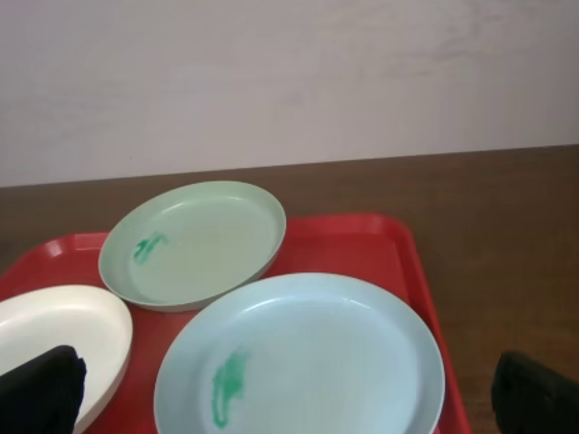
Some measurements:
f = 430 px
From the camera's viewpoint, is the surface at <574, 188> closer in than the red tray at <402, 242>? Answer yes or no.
No
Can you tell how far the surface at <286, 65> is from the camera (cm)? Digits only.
55.9
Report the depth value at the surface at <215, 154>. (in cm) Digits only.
63.3
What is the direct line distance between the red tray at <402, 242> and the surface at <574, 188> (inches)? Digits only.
8.9
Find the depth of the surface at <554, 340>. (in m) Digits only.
0.298
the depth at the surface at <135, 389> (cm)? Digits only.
30.5
